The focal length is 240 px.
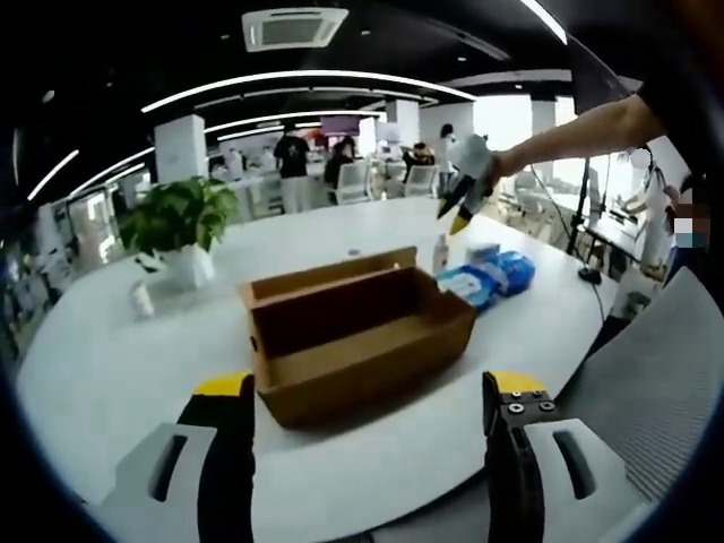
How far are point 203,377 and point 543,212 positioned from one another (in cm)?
407.9

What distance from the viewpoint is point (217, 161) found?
197.63 inches

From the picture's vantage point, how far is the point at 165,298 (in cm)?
48.5

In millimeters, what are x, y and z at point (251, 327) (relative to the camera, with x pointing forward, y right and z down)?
(285, -157, 77)

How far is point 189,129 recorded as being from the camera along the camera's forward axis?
341.4cm

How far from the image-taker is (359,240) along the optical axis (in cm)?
77.2

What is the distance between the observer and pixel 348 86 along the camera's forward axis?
4.508 m

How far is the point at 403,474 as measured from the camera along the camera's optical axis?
0.621 feet

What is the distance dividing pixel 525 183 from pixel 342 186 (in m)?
3.037

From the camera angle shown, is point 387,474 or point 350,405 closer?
point 387,474

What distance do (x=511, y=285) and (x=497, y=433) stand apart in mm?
480

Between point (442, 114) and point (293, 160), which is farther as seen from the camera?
point (442, 114)

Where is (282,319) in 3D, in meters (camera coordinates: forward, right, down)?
(0.341, -0.132, 0.075)

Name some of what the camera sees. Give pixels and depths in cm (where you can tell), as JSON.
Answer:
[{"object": "grey mesh chair", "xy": [655, 396]}, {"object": "box", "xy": [355, 335], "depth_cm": 39.2}]

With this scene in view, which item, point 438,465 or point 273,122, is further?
point 273,122

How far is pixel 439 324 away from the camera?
391mm

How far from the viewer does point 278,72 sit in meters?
2.789

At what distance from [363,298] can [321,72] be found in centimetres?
453.7
